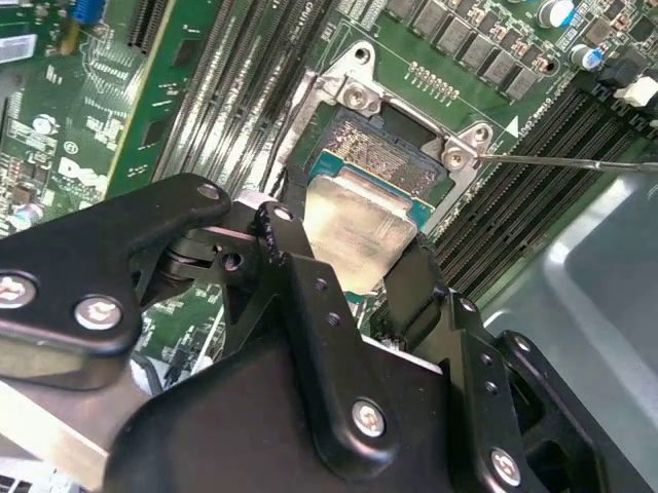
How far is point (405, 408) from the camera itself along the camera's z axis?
0.252ft

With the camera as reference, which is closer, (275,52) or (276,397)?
(276,397)

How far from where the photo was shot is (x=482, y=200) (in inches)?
6.77

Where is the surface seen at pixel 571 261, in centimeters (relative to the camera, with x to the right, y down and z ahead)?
(10.7, 0.7, 17.8)

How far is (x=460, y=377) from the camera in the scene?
86mm

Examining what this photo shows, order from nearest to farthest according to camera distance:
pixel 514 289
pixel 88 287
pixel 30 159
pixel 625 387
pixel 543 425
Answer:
pixel 88 287 < pixel 543 425 < pixel 625 387 < pixel 30 159 < pixel 514 289

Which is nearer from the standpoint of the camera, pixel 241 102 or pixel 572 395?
pixel 572 395

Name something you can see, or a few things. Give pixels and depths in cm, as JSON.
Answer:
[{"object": "cpu", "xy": [355, 231], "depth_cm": 14.3}, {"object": "thin metal lever rod", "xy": [575, 162], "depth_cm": 11.9}]

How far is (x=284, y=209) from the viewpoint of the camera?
0.114m

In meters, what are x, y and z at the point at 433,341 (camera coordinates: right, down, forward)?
(0.029, 0.026, 0.110)

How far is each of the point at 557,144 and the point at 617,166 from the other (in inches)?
2.10

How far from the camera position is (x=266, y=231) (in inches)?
4.04

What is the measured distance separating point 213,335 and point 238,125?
0.115 m

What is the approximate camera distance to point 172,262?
0.315 ft

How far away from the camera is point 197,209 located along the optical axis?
96 millimetres

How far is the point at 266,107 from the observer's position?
0.153 m

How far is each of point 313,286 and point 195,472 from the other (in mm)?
42

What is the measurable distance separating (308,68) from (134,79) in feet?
0.212
